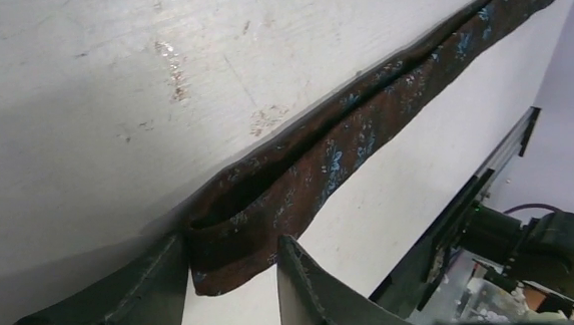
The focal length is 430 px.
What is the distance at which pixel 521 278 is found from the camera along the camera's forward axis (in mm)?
525

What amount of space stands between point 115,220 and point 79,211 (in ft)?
0.043

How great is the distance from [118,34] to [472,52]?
265 millimetres

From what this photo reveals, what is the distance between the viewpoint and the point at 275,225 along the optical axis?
169 mm

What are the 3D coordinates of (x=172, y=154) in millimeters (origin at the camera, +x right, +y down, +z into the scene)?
(-36, -2, 132)

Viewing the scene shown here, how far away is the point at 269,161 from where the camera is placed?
0.167m

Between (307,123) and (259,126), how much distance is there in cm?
2.8

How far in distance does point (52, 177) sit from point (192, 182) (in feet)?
0.163

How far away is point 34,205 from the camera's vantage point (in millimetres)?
100

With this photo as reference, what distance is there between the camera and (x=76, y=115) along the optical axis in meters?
0.102

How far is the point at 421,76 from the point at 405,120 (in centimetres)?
2.4

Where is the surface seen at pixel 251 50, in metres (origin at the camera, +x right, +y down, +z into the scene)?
(-0.012, -0.037, 0.145)

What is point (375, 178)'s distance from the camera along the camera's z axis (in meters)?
0.282

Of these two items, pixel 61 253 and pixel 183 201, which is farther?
pixel 183 201

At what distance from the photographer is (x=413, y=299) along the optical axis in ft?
1.742

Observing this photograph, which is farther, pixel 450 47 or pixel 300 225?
pixel 450 47

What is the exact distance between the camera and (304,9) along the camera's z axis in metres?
0.161

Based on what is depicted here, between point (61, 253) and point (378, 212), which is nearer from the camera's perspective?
point (61, 253)

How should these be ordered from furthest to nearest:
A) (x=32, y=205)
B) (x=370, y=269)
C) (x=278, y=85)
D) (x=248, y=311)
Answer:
(x=370, y=269) → (x=248, y=311) → (x=278, y=85) → (x=32, y=205)

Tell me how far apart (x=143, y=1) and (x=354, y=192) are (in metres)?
0.182

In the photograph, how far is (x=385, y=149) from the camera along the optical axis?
10.89 inches

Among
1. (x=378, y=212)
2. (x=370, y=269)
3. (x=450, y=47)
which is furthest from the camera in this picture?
(x=370, y=269)

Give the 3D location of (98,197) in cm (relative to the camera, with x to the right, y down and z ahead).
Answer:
(-5.2, 0.9, 11.5)
